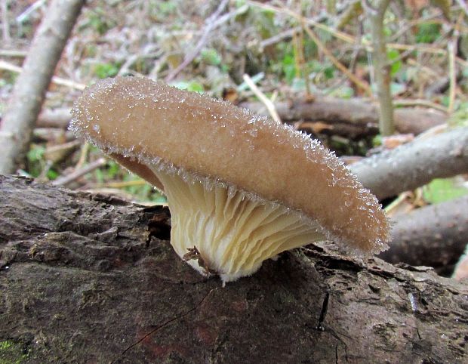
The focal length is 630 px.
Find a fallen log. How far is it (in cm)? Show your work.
Position in the image: (315, 112)
Edge pixels: (41, 115), (445, 118)
Size in the image = sqrt((445 - 41)^2 + (118 - 115)^2) = 404 px
True size ≈ 47.0 cm
Depth = focal length * true size / size in the image = 630 * 47.0 / 404 = 73.3 cm
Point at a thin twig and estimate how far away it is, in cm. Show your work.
Position in the image: (337, 62)
Edge pixels: (304, 27), (371, 96)
Size in the image = sqrt((371 - 304)^2 + (96 - 27)^2) = 96 px
True size ≈ 11.5 cm
Depth = focal length * true size / size in the image = 630 * 11.5 / 96 = 75.5 cm
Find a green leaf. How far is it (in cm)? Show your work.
Position in the image: (189, 86)
Edge pixels: (173, 83), (204, 88)
Size in the image = sqrt((204 - 173)^2 + (88 - 83)^2) = 31 px
True size ≈ 3.5 cm
Depth = focal length * true size / size in the image = 630 * 3.5 / 31 = 71.1 cm
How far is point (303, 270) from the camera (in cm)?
40.9
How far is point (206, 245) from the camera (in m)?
0.39
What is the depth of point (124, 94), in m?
0.36
